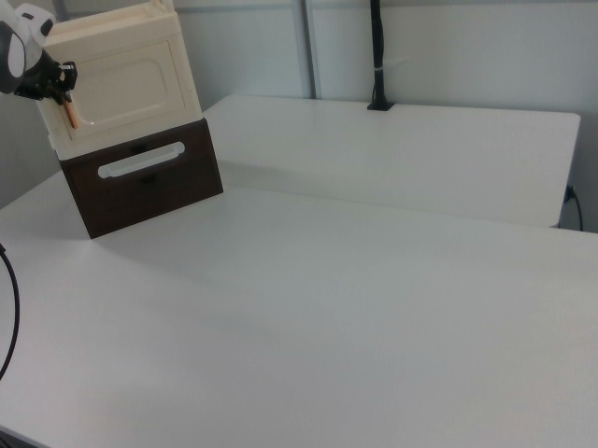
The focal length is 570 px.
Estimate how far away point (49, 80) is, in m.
1.111
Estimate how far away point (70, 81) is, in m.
1.148
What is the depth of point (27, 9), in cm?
102.8
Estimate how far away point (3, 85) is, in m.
0.905
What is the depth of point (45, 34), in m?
1.034
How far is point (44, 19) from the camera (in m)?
1.021
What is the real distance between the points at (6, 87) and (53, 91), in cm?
28.0
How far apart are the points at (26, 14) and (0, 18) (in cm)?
12.5
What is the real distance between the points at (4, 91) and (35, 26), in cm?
16.6
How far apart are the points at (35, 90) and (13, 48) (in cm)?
27.1
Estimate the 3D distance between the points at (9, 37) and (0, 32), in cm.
1.5
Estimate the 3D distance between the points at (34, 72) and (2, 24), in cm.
14.9
